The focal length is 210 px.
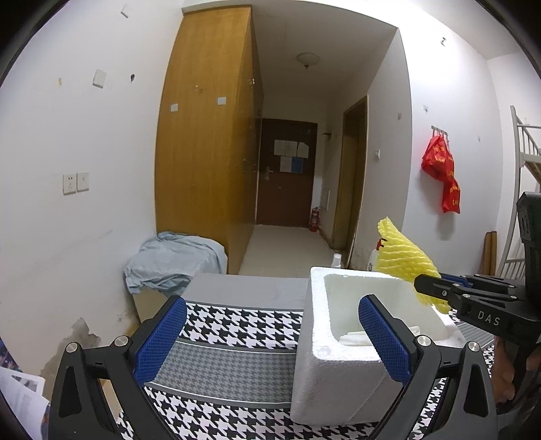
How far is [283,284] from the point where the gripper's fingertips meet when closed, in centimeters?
44.3

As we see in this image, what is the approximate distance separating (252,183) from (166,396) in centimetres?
295.3

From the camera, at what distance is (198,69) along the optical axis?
3.546 ft

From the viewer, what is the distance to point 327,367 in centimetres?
14.0

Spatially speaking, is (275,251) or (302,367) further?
(275,251)

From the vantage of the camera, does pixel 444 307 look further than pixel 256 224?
No

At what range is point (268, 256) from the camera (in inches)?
103.22

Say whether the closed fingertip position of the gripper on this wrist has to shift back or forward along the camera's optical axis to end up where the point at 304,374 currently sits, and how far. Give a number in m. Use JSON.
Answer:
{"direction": "forward", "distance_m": 0.035}

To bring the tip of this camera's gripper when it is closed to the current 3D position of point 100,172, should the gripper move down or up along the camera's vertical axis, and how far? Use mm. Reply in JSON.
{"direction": "up", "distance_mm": 356}

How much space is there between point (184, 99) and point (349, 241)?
92.21 inches

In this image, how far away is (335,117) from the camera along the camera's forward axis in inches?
113.32

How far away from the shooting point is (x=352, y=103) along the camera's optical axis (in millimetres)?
2155

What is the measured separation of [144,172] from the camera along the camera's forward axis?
1175mm

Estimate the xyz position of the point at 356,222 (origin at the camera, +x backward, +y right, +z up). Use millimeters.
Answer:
(-2208, 948, 149)

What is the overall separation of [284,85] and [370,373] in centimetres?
381.0

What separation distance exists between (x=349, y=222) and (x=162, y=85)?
2.66 metres

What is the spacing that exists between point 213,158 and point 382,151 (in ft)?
4.73

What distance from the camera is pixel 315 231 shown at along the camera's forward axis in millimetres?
3840

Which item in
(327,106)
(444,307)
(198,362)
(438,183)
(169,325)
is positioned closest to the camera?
(169,325)

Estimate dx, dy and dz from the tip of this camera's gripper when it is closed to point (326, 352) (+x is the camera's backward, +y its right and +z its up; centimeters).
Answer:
(-1.5, 4.4, -6.0)

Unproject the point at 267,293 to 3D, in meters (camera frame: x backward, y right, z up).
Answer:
(-0.509, -0.012, -0.146)

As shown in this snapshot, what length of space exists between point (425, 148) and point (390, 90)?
654mm

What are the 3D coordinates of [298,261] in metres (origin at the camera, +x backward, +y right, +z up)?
(-2.531, 0.326, -0.319)

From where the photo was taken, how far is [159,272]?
1.01 meters

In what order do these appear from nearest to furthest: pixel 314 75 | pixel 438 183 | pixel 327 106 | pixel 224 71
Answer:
pixel 224 71 < pixel 438 183 < pixel 314 75 < pixel 327 106

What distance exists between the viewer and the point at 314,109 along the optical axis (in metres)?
3.36

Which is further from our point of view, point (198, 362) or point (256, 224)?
point (256, 224)
